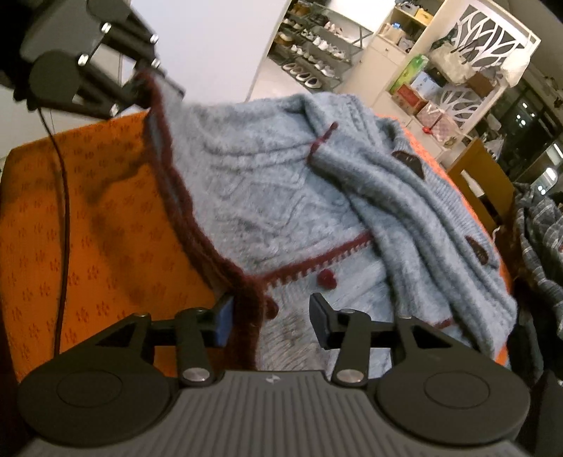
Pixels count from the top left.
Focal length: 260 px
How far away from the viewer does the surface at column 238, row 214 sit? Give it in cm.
23.5 cm.
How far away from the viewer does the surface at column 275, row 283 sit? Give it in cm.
20.8 cm.
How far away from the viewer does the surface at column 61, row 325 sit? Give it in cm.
12.4 cm.
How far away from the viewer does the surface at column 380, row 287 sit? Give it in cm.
24.8 cm.
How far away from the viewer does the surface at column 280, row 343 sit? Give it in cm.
18.3 cm.
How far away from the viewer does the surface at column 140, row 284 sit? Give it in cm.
16.6 cm.
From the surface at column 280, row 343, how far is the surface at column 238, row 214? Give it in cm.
11.8 cm.
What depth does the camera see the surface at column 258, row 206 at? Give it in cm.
24.9 cm.
